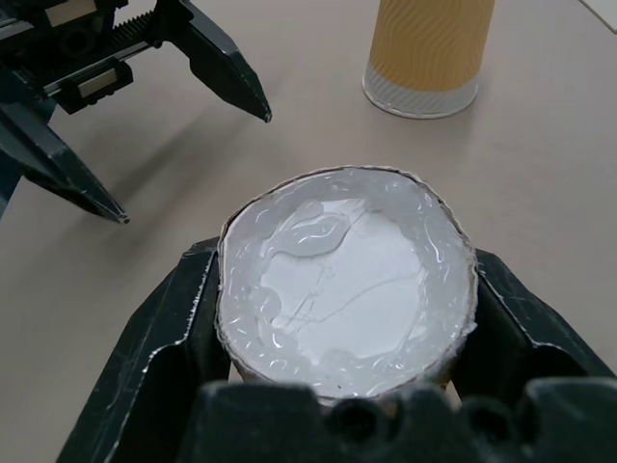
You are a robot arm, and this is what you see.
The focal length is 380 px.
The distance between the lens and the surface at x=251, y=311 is 7 cm.
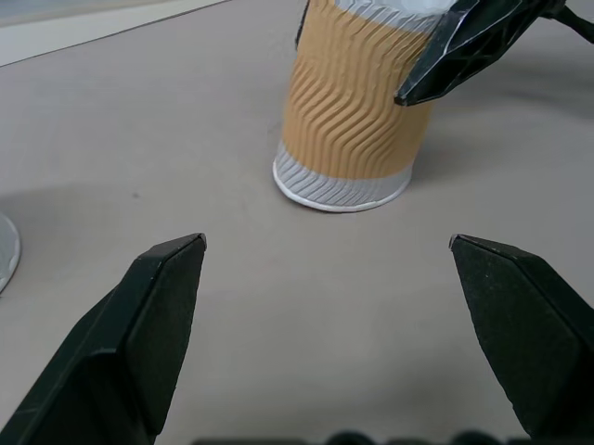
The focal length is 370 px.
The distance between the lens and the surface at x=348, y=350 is 12 cm.
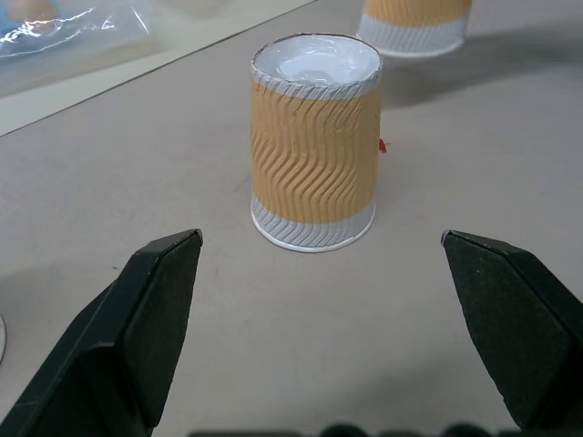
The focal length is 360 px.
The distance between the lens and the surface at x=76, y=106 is 29 cm.
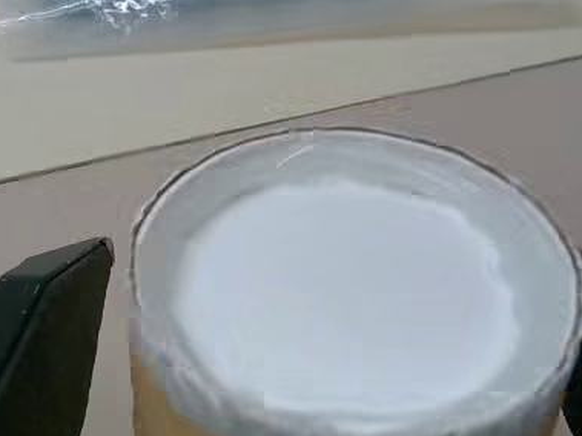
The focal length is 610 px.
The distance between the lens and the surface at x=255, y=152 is 9 cm.
